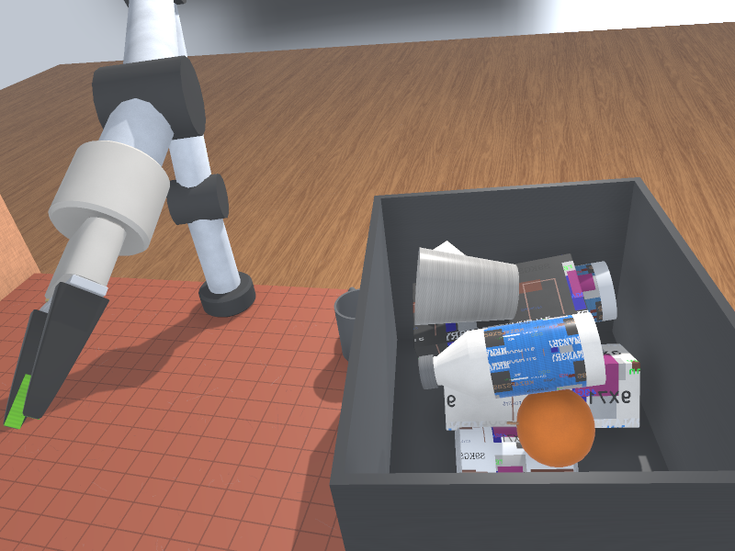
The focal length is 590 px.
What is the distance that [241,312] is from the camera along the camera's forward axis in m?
0.91

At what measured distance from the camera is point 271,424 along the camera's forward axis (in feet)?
2.33

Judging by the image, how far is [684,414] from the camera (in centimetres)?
54.7

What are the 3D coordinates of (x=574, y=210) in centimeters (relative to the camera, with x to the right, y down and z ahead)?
(23.9, -7.5, 67.8)

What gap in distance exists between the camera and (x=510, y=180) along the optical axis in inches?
100.22

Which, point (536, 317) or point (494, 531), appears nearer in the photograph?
point (494, 531)

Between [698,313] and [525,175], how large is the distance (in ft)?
7.06

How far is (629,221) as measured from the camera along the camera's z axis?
67.6 cm

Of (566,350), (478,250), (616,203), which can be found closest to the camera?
(566,350)

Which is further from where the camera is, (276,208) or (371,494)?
(276,208)

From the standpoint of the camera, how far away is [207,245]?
84.9 centimetres

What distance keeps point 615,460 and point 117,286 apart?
2.694ft

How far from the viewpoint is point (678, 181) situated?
2364mm

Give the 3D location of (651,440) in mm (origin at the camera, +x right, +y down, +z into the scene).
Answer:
(303, 175, 625)

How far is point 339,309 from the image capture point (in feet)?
2.56

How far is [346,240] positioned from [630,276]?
1.66m

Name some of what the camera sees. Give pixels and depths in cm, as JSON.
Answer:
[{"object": "bottle", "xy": [519, 359], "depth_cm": 48.6}, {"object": "cup", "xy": [463, 288], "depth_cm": 54.9}]

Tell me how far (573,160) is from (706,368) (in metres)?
2.32
